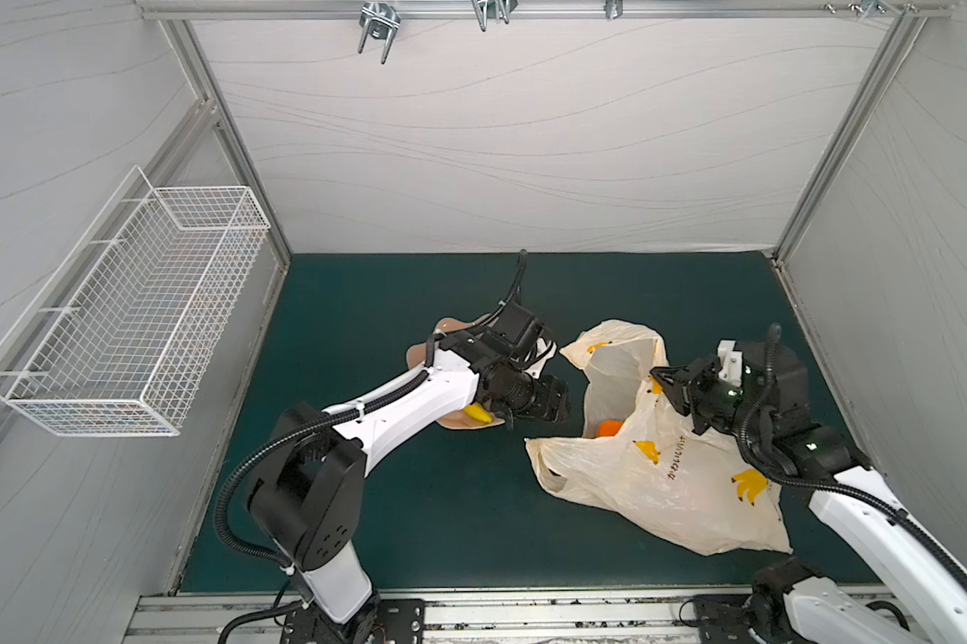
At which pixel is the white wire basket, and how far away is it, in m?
(125, 332), 0.702 m
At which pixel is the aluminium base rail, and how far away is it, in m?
(168, 628), 0.766 m
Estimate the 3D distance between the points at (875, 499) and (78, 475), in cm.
93.0
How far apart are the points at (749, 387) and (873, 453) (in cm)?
57.4
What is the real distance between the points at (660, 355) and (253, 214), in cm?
65.2
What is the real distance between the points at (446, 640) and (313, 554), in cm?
39.8
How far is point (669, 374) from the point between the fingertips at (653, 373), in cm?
2.8
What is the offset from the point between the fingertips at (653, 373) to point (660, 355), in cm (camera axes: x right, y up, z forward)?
1.2, 2.7, 0.3
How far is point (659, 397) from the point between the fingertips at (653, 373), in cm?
4.9
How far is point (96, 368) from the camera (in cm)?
66.3
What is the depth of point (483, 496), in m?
0.893
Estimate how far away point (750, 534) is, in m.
0.735
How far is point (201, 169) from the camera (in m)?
0.953
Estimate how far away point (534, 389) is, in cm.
76.3
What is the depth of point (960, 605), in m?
0.435
